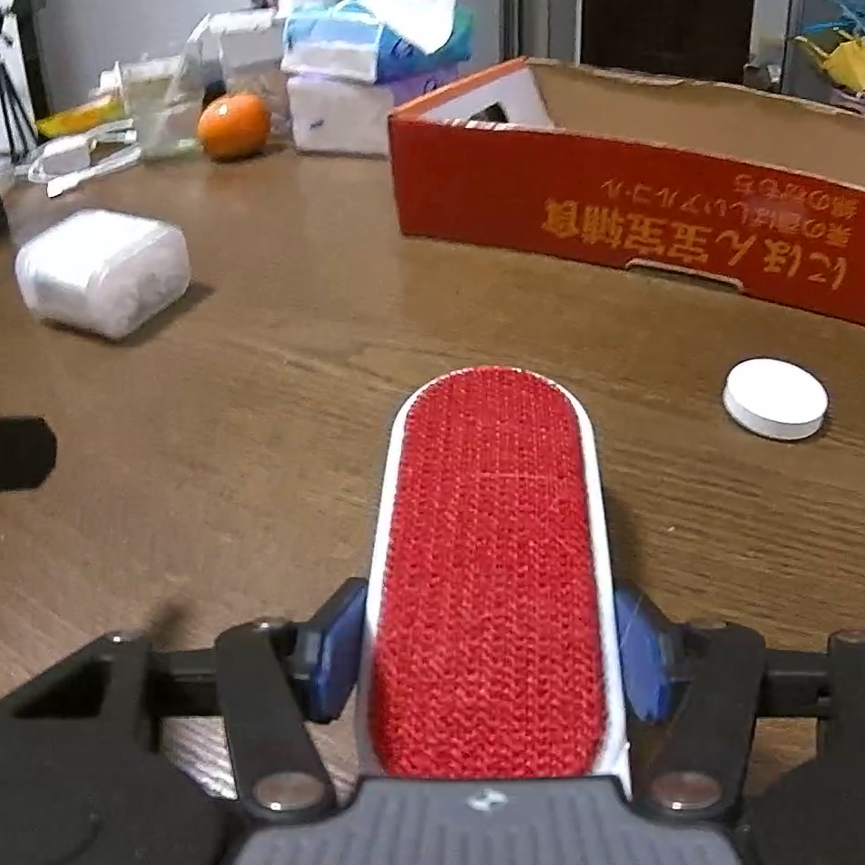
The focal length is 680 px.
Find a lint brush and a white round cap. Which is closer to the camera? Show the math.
Lint brush: pixel (489, 560), depth ≈ 13.0 cm
White round cap: pixel (775, 398), depth ≈ 23.8 cm
Comparison: 13.0 < 23.8
Closer to the camera: lint brush
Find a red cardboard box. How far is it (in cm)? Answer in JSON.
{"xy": [671, 224], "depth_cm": 30.7}
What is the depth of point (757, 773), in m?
0.138
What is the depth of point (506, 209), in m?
0.334
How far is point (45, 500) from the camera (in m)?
0.211
